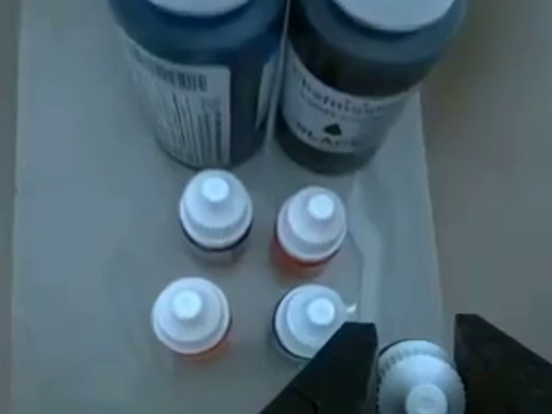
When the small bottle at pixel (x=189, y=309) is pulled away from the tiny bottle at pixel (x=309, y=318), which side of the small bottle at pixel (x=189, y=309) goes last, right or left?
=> right
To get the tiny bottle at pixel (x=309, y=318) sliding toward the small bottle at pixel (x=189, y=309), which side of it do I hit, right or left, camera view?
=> right
